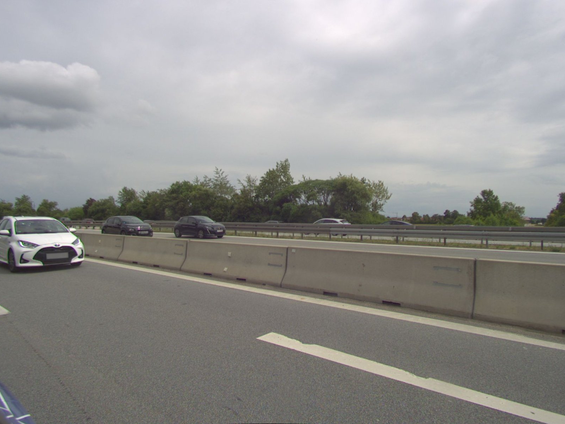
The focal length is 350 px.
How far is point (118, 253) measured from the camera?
11655mm

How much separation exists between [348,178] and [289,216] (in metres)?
11.4

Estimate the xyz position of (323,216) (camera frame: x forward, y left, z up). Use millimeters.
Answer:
(54600, -6362, -590)

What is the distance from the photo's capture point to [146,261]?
1043 centimetres

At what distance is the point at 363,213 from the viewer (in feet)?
169

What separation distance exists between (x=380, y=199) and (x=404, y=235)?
42218 millimetres

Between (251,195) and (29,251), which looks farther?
(251,195)

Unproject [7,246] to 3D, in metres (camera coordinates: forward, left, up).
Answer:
(10.19, 8.12, -0.98)

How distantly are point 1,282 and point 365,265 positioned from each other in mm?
8087

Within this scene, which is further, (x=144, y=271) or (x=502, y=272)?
(x=144, y=271)

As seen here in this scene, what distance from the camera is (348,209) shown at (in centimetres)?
5079

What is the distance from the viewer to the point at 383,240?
21.0m

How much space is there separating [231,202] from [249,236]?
4672 centimetres

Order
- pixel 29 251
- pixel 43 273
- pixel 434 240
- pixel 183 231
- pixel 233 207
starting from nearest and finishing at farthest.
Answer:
pixel 43 273 → pixel 29 251 → pixel 434 240 → pixel 183 231 → pixel 233 207

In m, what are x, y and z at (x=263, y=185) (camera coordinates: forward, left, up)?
(64.99, 3.47, 4.75)

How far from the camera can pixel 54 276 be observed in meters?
8.70

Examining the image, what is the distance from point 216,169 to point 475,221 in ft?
182

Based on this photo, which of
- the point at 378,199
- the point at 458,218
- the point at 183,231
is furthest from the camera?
the point at 458,218

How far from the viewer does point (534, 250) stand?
561 inches

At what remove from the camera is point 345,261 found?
255 inches

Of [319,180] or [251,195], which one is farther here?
[251,195]

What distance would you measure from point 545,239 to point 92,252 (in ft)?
57.5

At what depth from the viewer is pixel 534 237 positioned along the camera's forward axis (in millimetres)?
14516
